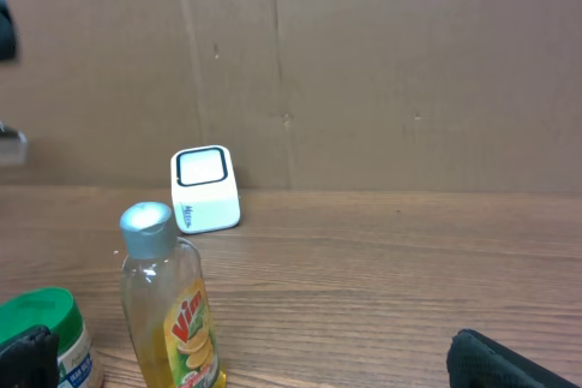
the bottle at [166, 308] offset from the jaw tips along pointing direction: 4.7 in
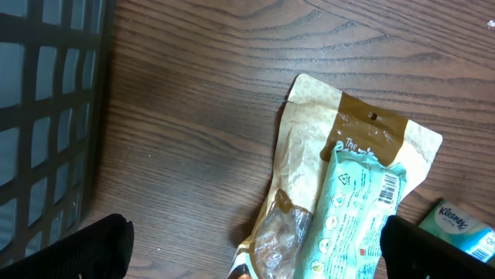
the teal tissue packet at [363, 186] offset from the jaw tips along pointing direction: 3.8 in
